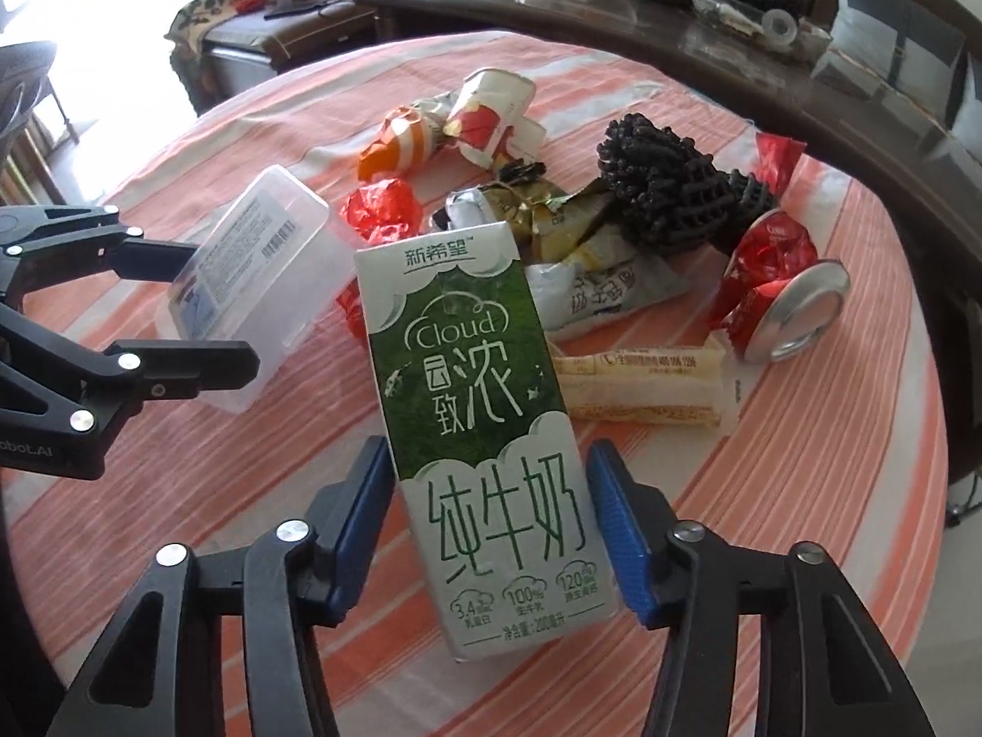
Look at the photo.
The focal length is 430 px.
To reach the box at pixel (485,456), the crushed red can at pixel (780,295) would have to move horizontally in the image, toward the left.
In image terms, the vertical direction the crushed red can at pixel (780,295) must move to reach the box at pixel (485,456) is down.
